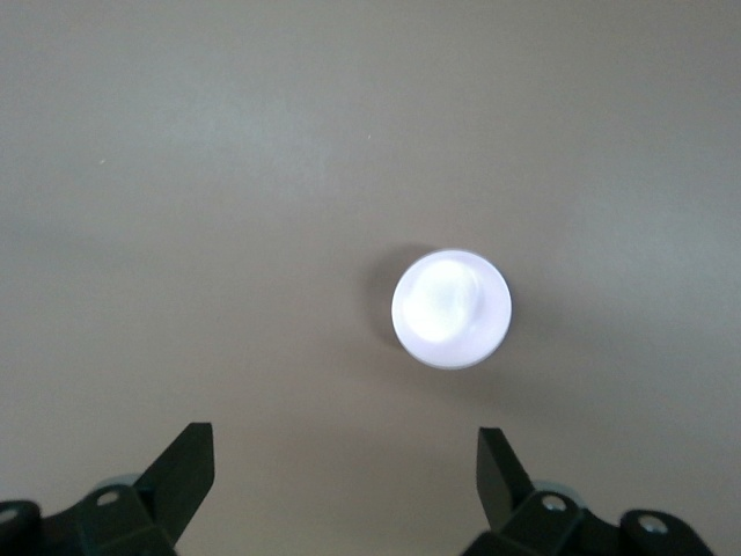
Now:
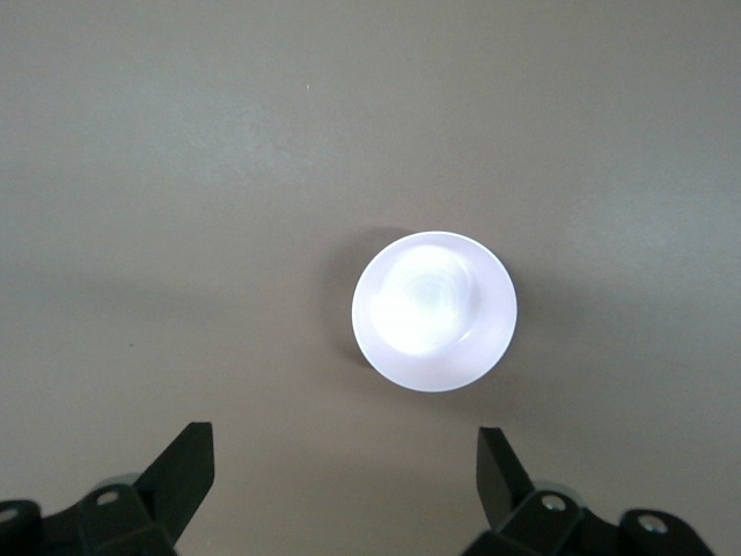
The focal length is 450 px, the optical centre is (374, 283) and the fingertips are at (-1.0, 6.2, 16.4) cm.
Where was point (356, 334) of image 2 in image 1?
[395, 325]
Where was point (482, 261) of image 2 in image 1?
[488, 274]
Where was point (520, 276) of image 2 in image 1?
[515, 287]
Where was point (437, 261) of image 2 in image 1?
[454, 272]
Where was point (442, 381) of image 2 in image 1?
[451, 361]
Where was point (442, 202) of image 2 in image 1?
[461, 228]
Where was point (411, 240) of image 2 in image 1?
[437, 256]
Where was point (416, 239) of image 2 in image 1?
[441, 255]
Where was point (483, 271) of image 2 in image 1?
[488, 282]
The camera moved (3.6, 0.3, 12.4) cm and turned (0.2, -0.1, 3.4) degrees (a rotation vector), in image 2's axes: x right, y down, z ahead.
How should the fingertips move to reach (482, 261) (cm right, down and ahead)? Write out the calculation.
Same point in image 1: (488, 274)
Lens distortion: small
Corrected for the turn = (488, 274) rotated by (-0.2, 0.1, -3.4) degrees = (488, 269)
Disparity in y = 269 − 261 = 8 px, too small to triangulate
Estimated depth ≈ 34.8 cm
Right of the camera = (x − centre x) × depth / focal length = (482 − 374) × 34.8 / 450 = 8.4 cm
Down from the camera = (y − centre y) × depth / focal length = (261 − 283) × 34.8 / 450 = -1.7 cm
Offset = (right, down, depth) − fingertips = (8.4, -1.7, 34.8) − (-1.0, 6.2, 16.4) = (9.4, -7.9, 18.4) cm
Between the fingers? no
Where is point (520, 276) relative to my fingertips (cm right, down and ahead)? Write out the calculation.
Same point in image 1: (515, 287)
Lens distortion: small
Corrected for the turn = (515, 287) rotated by (-0.2, 0.1, -3.4) degrees = (516, 280)
Disparity in x = 516 − 520 = -4 px, too small to triangulate
Estimated depth ≈ 36.7 cm
Right of the camera = (x − centre x) × depth / focal length = (520 − 374) × 36.7 / 450 = 11.9 cm
Down from the camera = (y − centre y) × depth / focal length = (276 − 283) × 36.7 / 450 = -0.6 cm
Offset = (right, down, depth) − fingertips = (11.9, -0.6, 36.7) − (-1.0, 6.2, 16.4) = (12.9, -6.8, 20.3) cm
Between the fingers? no
